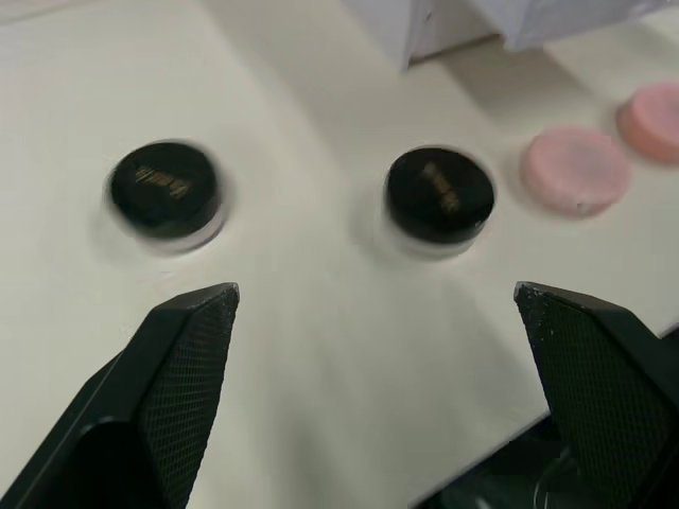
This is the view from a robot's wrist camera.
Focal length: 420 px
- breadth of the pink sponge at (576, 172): 5.2 centimeters.
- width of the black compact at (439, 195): 4.6 centimeters.
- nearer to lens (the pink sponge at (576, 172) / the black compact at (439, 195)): The black compact.
